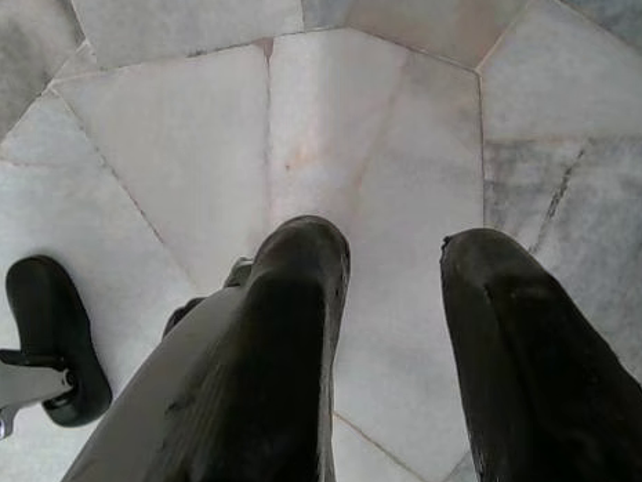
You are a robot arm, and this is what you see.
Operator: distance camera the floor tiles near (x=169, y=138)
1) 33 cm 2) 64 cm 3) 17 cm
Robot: 2
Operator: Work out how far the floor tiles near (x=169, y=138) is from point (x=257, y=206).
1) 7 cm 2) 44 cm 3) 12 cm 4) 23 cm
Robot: 3
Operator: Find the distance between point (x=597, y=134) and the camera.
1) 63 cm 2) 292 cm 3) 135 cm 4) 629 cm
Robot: 1
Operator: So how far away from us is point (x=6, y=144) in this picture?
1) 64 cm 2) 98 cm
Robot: 1
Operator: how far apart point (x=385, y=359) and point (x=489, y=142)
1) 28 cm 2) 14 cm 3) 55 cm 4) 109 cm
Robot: 1
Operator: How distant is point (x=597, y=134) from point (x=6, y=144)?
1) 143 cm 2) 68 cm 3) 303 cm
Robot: 2
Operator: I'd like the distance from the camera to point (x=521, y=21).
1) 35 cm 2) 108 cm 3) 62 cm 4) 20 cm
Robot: 3
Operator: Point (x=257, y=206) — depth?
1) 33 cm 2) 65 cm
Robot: 2
